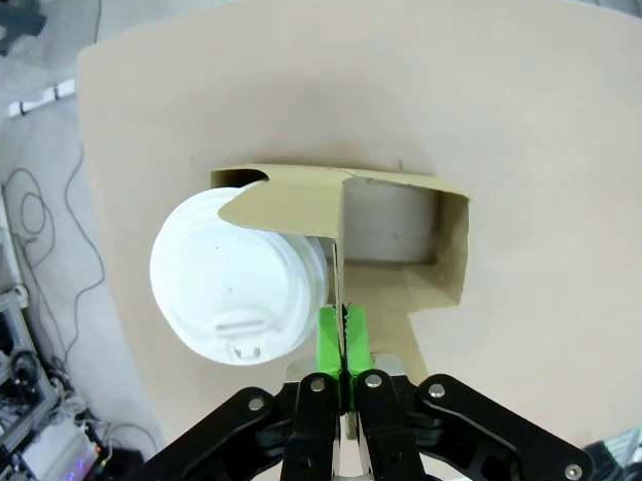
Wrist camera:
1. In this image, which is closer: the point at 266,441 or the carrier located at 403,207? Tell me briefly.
The point at 266,441, I think.
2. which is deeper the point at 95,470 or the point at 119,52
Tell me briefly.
Probably the point at 95,470.
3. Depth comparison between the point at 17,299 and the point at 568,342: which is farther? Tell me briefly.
I think the point at 17,299.
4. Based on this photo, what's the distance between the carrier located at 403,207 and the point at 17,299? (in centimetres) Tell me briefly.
Roughly 202.2 cm.
